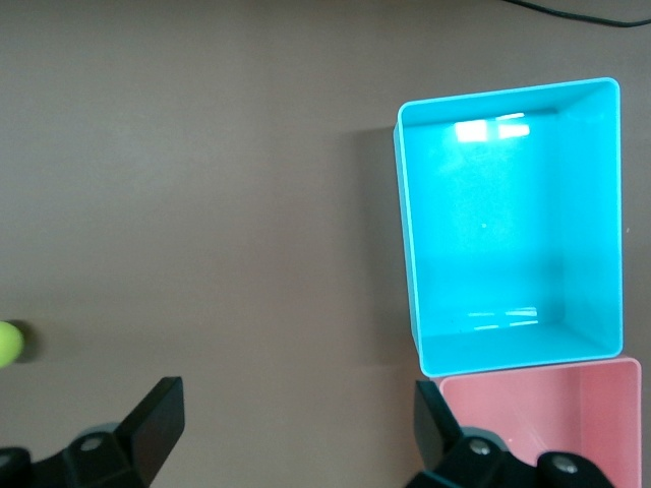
Between the point at (243, 62) and the point at (302, 254), what's the distance in centimetres? ~26.9 cm
If I drew a straight line from the point at (422, 228) to the blue bin seen at (509, 223), how long would it be in centimetres? Roughly 12.0 cm.
Length of the straight line joining the point at (296, 330) and the point at (431, 229) in centimetres? 24.1 cm or so.
